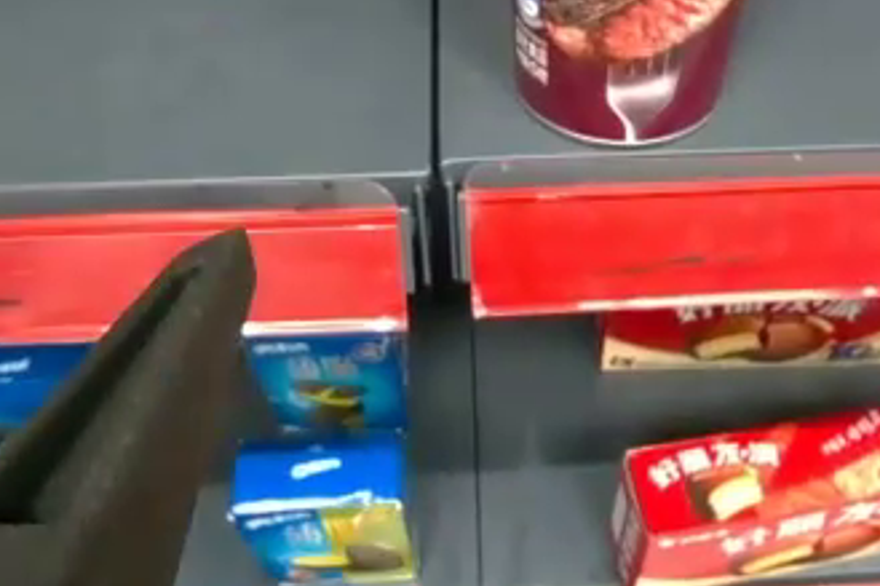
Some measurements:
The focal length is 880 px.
What's the minimum gripper opening that fits around the dark blue cracker box near [316, 491]? Measure in centimeters. Use a full sentence.
Answer:
The true width of the dark blue cracker box near [316, 491] is 9.1 cm.
What's the camera's distance to the dark blue cracker box near [316, 491]? Measure in centimeters. Use a full sentence.
Answer:
Judging by eye, the dark blue cracker box near [316, 491] is 46.9 cm from the camera.
What is the depth value of the red wafer box near [744, 504]? Measure in centimeters. Use a full sentence.
Answer:
Seen from the camera, the red wafer box near [744, 504] lies at a depth of 49.0 cm.
